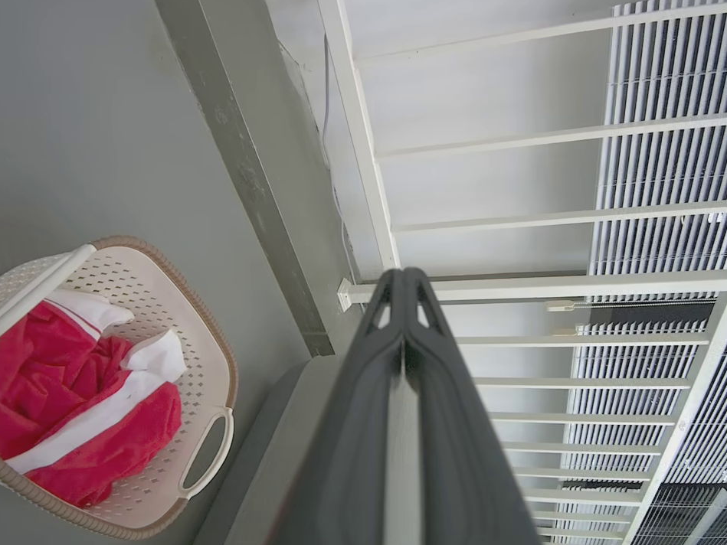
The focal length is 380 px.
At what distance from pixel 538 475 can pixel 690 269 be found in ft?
2.987

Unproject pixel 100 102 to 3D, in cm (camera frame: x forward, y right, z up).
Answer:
(49.4, -34.7, 22.5)

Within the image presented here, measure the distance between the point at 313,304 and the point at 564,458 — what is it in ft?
3.591

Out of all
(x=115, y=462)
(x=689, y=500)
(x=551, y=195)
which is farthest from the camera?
(x=689, y=500)

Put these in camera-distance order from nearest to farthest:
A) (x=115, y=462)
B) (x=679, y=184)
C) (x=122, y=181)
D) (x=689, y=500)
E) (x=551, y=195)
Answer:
(x=115, y=462)
(x=122, y=181)
(x=679, y=184)
(x=551, y=195)
(x=689, y=500)

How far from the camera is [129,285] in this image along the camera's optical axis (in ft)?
1.442

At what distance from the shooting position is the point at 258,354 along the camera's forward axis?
808mm

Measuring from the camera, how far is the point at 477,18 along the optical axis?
778mm

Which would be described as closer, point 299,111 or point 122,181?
point 122,181

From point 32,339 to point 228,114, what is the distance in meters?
0.467

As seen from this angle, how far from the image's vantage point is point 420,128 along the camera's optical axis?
986mm

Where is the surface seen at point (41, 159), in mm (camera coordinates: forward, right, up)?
(428, -365, 128)

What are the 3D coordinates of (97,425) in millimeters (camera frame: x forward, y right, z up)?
(386, -266, -153)

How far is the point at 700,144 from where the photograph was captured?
2.173 feet

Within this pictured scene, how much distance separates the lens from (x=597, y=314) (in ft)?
3.308

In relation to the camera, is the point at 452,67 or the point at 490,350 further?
the point at 490,350

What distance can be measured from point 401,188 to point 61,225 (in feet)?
2.703

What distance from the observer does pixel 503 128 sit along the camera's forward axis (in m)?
0.932

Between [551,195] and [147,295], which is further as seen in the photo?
[551,195]

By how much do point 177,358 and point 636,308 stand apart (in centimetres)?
108.5

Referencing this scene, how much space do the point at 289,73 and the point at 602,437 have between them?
4.801 feet

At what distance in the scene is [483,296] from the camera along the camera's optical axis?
973 mm

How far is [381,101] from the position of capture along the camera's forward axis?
0.965m
